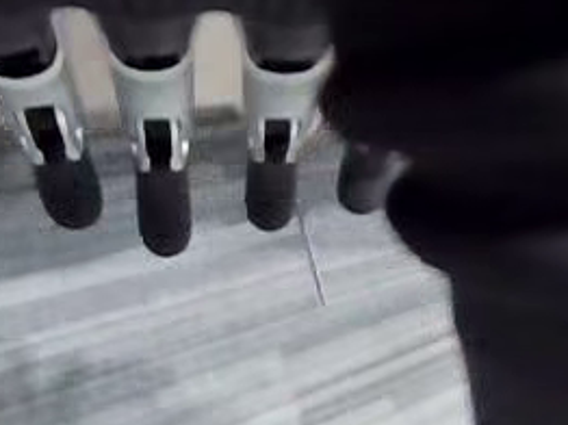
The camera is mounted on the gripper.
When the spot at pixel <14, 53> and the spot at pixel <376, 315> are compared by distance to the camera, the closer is the spot at pixel <14, 53>.
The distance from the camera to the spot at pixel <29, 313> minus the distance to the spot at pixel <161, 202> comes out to 393mm.
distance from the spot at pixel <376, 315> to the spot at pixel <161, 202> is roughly 632mm
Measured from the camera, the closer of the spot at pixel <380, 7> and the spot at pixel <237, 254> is the spot at pixel <380, 7>.
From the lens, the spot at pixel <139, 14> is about 88mm away.
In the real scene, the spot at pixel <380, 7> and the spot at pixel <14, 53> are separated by 72mm, point to point.
